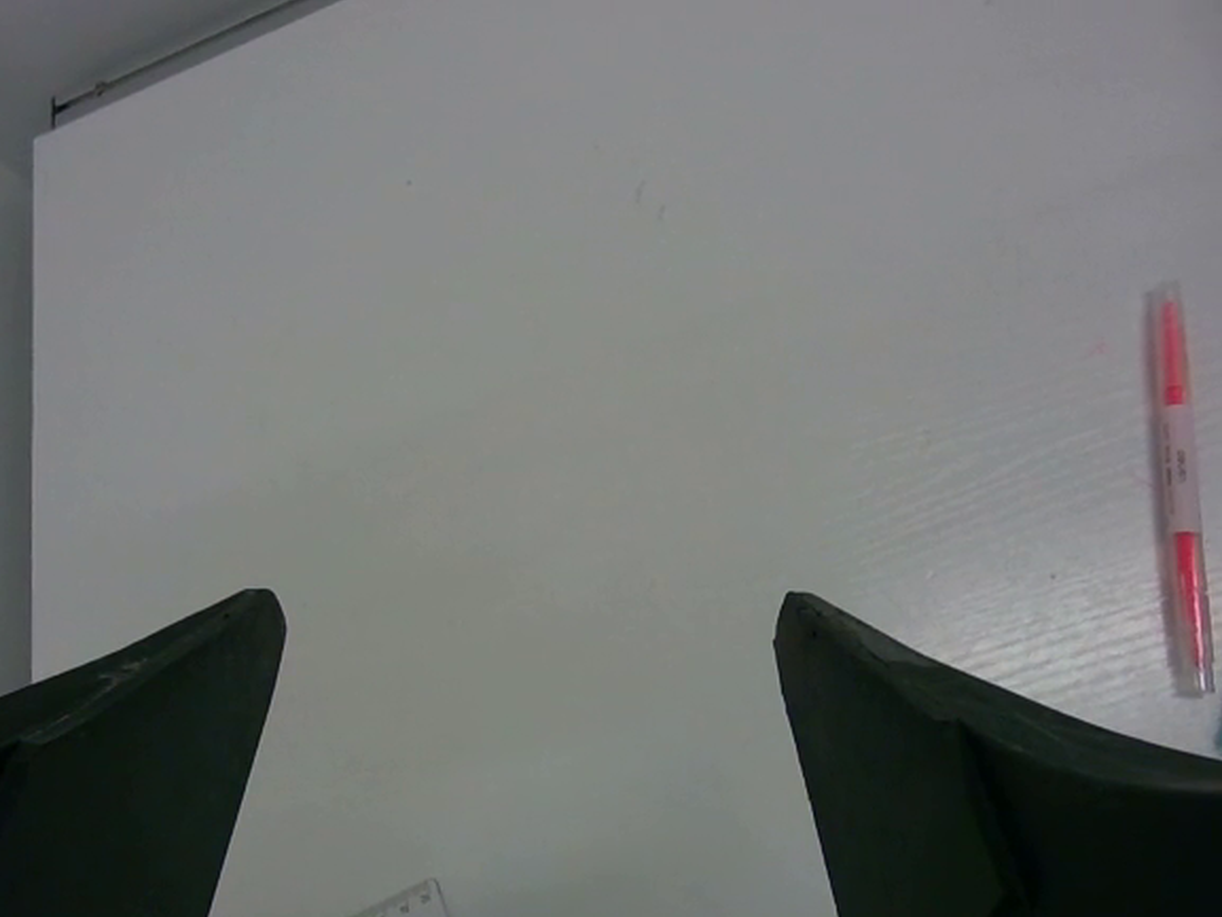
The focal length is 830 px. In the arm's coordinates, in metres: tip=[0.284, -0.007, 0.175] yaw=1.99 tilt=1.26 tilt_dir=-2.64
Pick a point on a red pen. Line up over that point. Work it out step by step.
Red pen: pixel (1193, 649)
Going straight down, the gripper lands at: (665, 725)
Error right in the picture ≈ 0.180 m
Error up in the picture ≈ 0.018 m
Picture right, in the arm's axes = (cos(yaw), sin(yaw)) = (cos(1.99), sin(1.99)) = (-0.407, 0.913)
Picture up, in the arm's axes = (-sin(yaw), cos(yaw)) = (-0.913, -0.407)
Move = error right × picture right + error up × picture up = 0.180 × (-0.407, 0.913) + 0.018 × (-0.913, -0.407) = (-0.090, 0.157) m
Goal = tip + move = (0.284, -0.007) + (-0.090, 0.157) = (0.194, 0.150) m
Distance to move = √((-0.090)² + 0.157²) = 0.181 m
Lined up already (within 0.02 m)? 0.181 ≥ 0.02, so no
